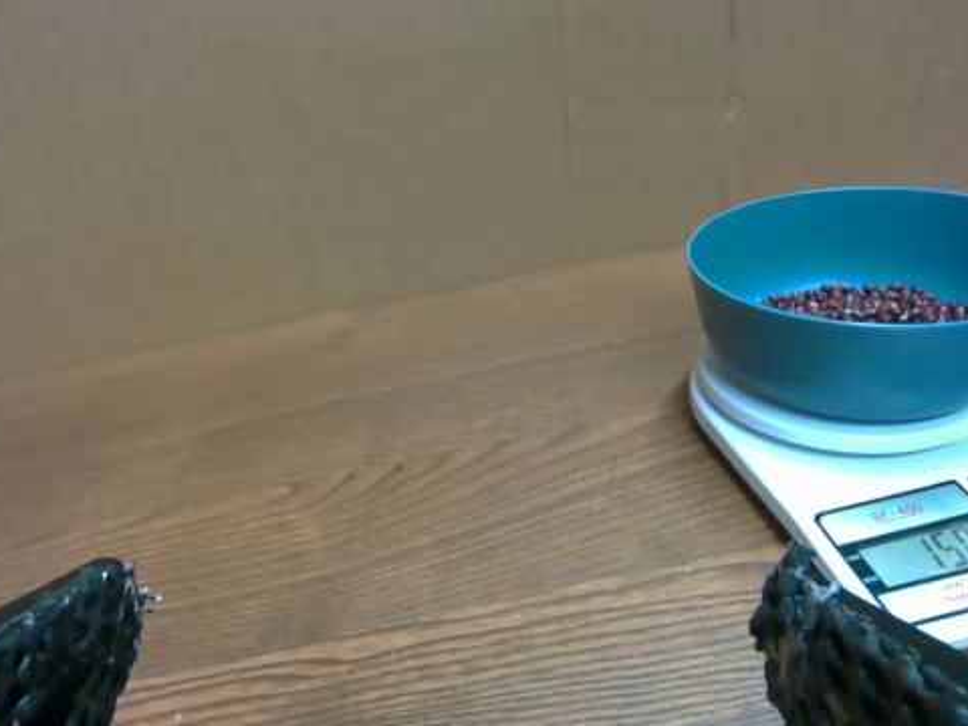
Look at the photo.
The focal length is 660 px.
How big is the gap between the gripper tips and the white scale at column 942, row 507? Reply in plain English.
Around 27.7cm, I'd say.
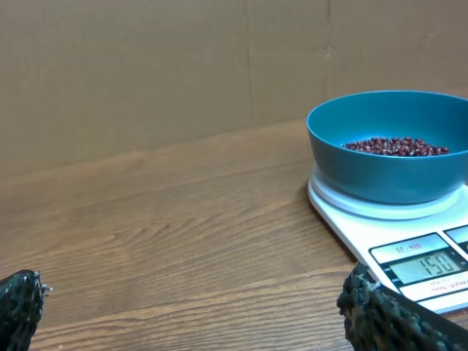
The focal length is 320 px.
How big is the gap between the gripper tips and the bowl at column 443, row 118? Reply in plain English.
Around 38.3cm, I'd say.
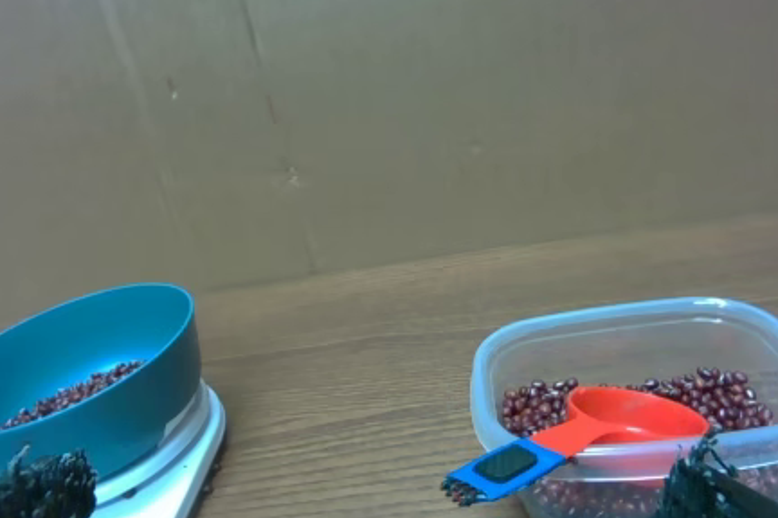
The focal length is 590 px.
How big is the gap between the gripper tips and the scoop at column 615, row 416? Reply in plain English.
Around 22.2cm, I'd say.
